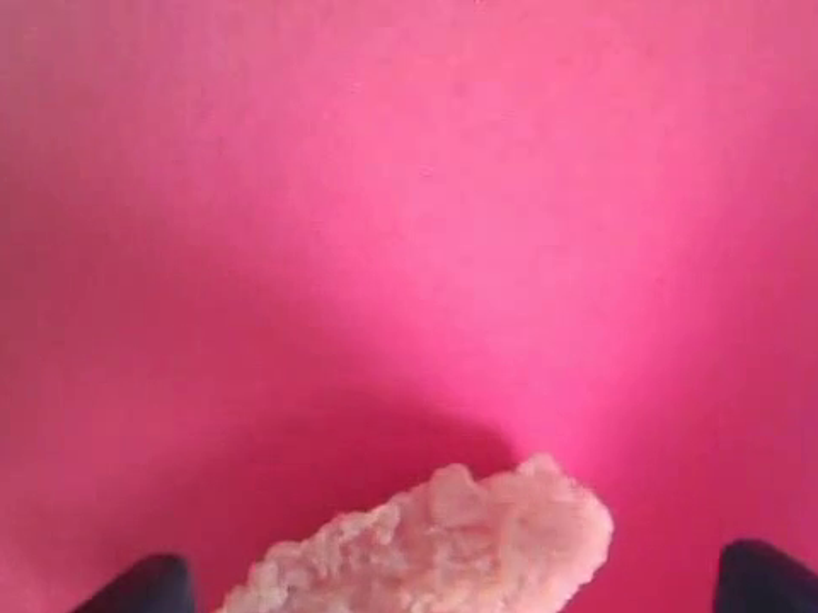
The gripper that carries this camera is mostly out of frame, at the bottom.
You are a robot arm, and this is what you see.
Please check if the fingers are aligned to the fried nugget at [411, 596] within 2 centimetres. yes
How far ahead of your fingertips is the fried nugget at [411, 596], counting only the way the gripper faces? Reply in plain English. Along where the gripper points, the separation between its tips and the fried nugget at [411, 596] is 1.4 centimetres.
